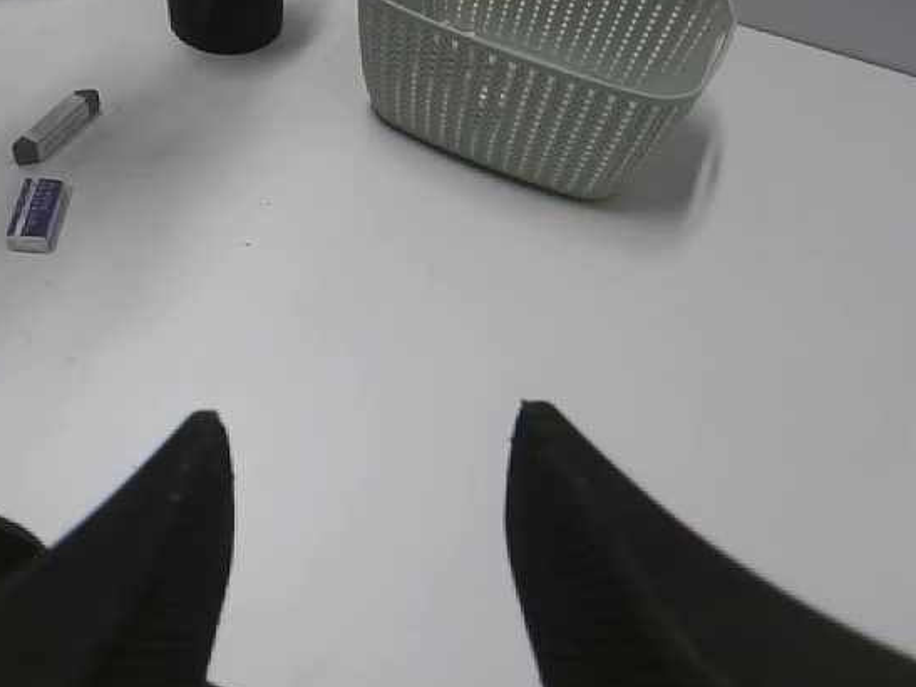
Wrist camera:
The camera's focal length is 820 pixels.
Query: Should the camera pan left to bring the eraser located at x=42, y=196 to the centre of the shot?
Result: yes
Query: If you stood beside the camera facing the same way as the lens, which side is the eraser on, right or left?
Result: left
